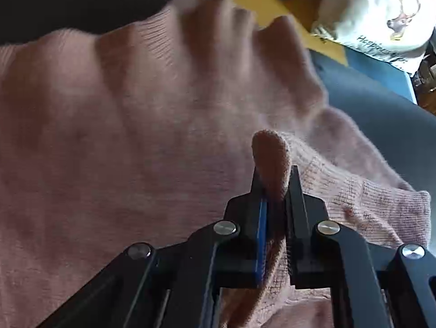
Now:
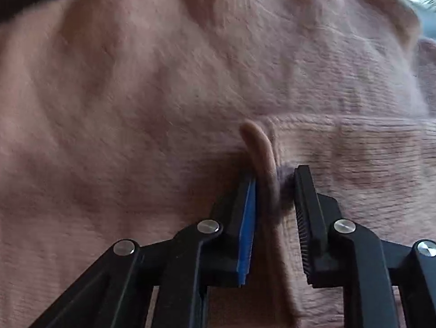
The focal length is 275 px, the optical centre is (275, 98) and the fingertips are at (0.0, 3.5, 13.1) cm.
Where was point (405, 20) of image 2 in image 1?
[307, 94]
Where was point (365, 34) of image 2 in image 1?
[260, 109]
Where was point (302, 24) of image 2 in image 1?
[200, 100]
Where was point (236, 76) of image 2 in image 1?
[135, 146]
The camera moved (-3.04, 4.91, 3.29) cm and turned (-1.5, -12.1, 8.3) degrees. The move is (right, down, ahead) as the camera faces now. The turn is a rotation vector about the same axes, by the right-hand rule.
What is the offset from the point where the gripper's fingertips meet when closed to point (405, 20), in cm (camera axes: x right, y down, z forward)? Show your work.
Same point in image 1: (307, 94)
Lens distortion: too large to triangulate
Depth by eye ≈ 21.5 cm
Right of the camera ≈ 11.5 cm
Down from the camera ≈ -6.8 cm
Offset = (right, down, depth) - fingertips = (11.5, -6.8, 21.5) - (0.0, 3.5, 13.1) = (11.5, -10.3, 8.4) cm
Would closing now pinch that exact spot? no
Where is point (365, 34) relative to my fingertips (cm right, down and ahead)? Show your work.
Same point in image 1: (260, 109)
Lens distortion: small
With the camera's turn undone = (260, 109) rotated by (1.5, 12.1, -8.3) degrees = (319, 100)
Shift in y = 100 - 34 = 66 px
Pixels from centre = 100 - 98 = 2 px
Depth = (focal length · move down - pixels from centre · move ahead) / shift = (275 · 4.91 - 2 · 3.29) / 66 = (1350.25 - 6.58) / 66 = 1343.67 / 66 = 20.4 cm
Right of the camera ≈ 7.0 cm
Down from the camera ≈ -5.0 cm
Offset = (right, down, depth) - fingertips = (7.0, -5.0, 20.4) - (0.0, 3.5, 13.1) = (7.0, -8.5, 7.3) cm
Would closing now pinch that exact spot? no
